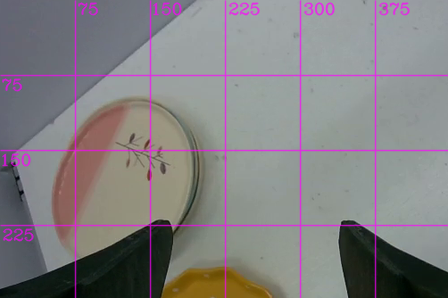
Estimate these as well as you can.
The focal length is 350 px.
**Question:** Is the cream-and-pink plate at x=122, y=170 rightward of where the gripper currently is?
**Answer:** No.

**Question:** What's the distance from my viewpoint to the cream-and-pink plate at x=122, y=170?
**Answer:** 430 mm from the camera.

